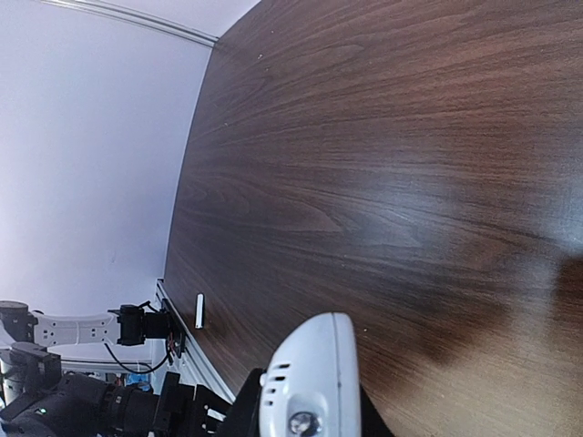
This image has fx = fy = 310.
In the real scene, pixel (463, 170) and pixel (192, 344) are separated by 22 inches, point to point.
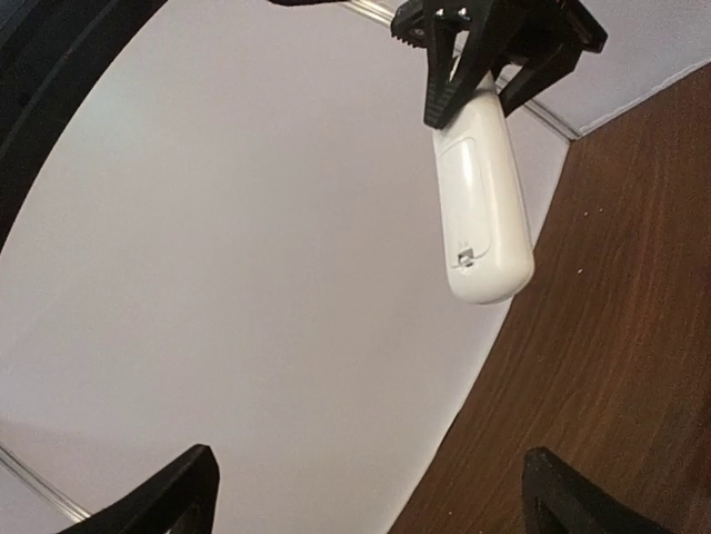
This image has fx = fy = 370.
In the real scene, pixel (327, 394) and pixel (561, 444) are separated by 15 inches, point to point.
